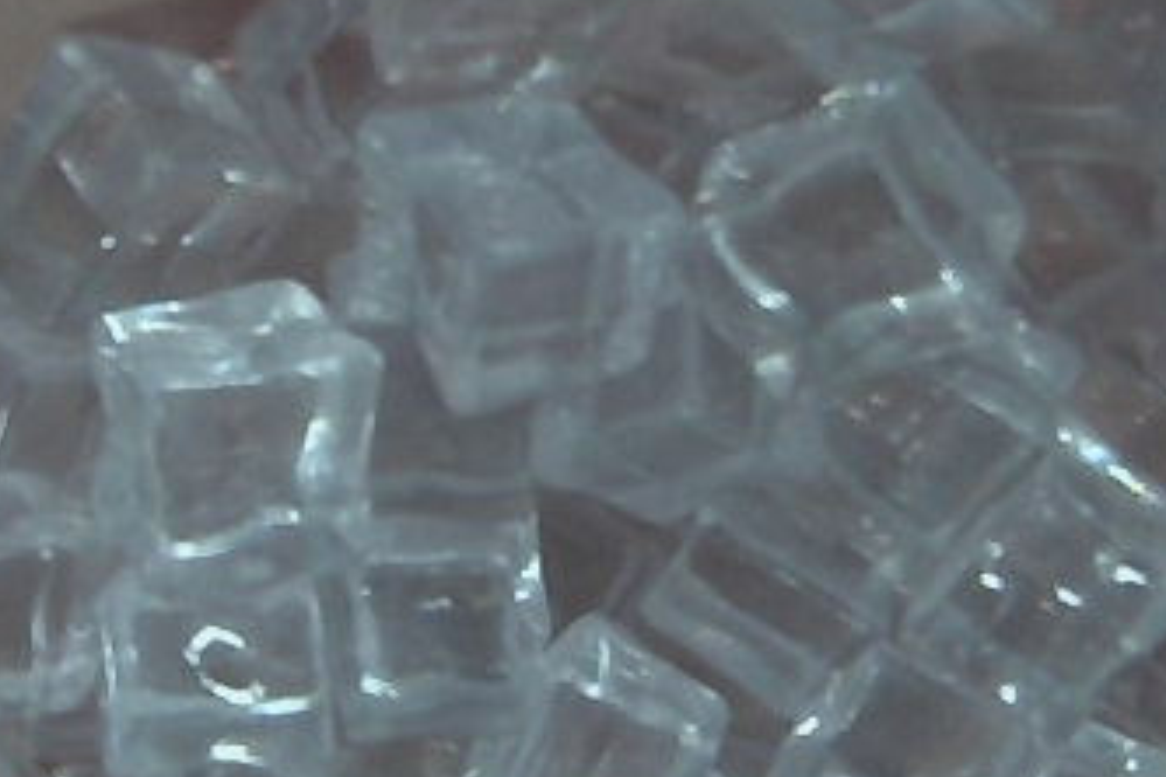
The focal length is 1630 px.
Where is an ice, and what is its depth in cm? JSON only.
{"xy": [131, 190], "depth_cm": 16.0}
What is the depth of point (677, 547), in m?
0.173
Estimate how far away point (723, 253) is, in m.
0.158
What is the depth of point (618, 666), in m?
0.174
